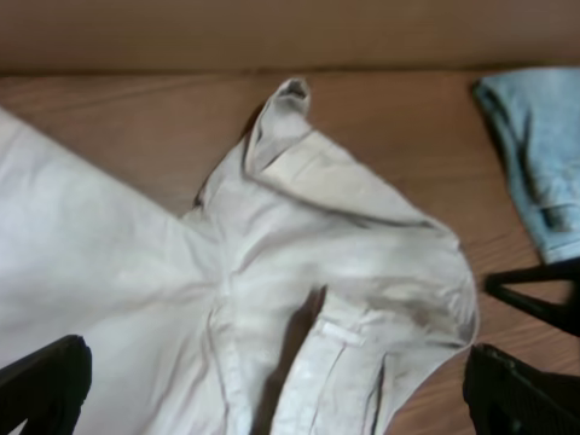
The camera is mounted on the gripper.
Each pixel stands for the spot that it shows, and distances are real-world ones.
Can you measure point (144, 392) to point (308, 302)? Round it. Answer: around 17 cm
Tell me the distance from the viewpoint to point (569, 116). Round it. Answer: around 62 cm
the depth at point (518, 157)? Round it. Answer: around 56 cm
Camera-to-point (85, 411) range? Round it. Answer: around 32 cm
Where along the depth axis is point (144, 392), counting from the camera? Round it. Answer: around 34 cm
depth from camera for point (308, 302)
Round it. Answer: around 40 cm
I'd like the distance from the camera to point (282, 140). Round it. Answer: around 42 cm
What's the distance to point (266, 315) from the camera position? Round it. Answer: around 39 cm
